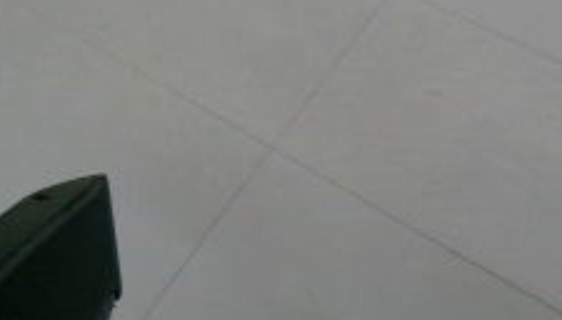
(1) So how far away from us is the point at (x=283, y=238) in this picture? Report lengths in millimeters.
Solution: Roughly 194 mm.
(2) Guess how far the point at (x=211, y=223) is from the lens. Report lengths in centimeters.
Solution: That's 20.0 cm.
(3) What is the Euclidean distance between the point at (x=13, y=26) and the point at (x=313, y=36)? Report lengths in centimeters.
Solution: Roughly 13.2 cm.
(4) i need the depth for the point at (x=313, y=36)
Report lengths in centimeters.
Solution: The point at (x=313, y=36) sits about 23.0 cm away.
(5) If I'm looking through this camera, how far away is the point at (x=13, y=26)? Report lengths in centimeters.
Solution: Estimated at 25.0 cm.
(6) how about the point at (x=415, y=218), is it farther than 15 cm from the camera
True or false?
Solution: true
